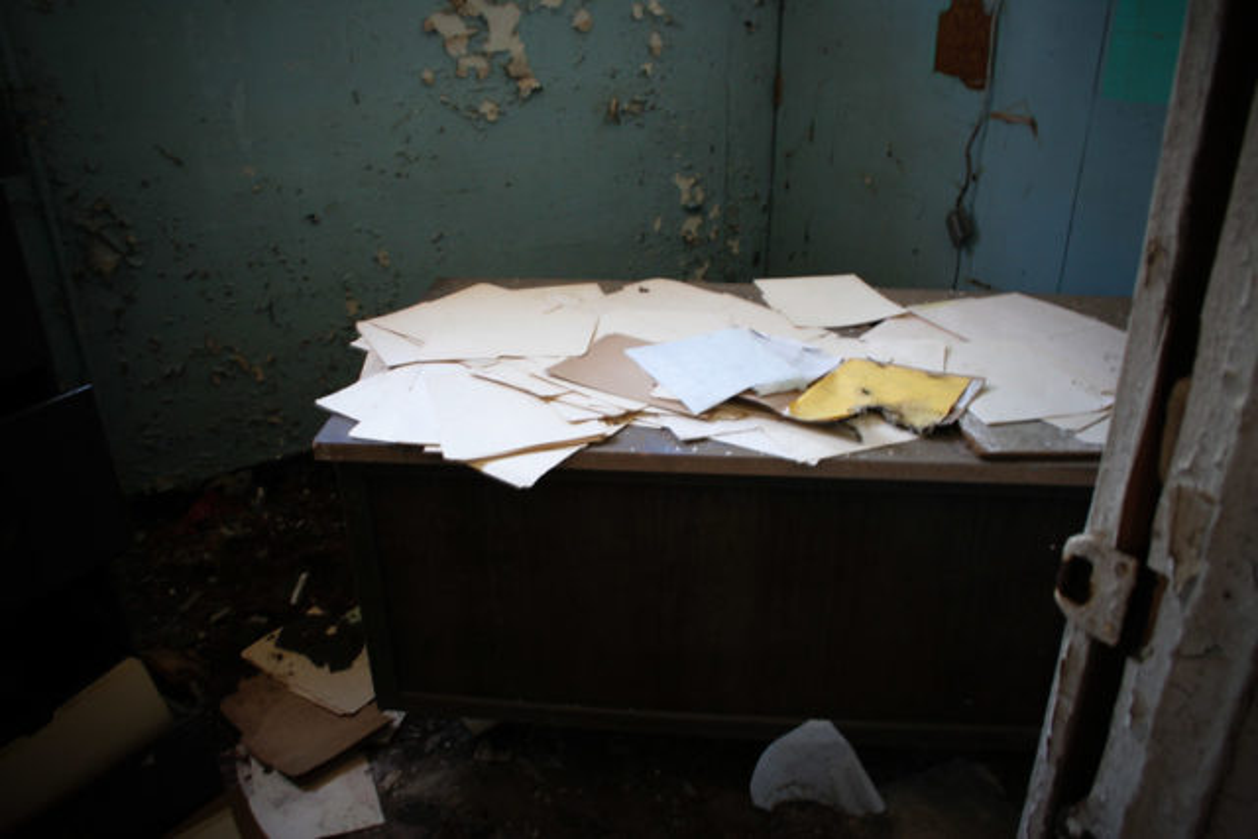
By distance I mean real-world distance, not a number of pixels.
Going straight from the spot at pixel (529, 401) to the spot at pixel (716, 590) covers 43 centimetres.
Relative to the camera, the wooden desk near (716, 588) sits at a depth of 182 centimetres.
Seen from the camera, the spot at pixel (671, 637) lies at a depth of 187 centimetres.
Comparing the spot at pixel (228, 65) with the spot at pixel (529, 401), the nearer to the camera is the spot at pixel (529, 401).
